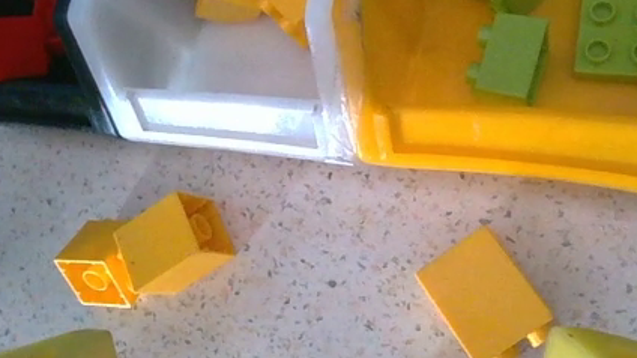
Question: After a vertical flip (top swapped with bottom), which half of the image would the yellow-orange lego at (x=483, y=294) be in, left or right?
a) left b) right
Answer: b

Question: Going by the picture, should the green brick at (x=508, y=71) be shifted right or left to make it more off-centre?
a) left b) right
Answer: b

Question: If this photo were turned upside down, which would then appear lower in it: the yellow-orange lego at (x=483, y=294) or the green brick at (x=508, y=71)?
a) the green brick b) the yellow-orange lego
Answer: a

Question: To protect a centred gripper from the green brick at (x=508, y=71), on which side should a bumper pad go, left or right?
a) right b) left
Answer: a

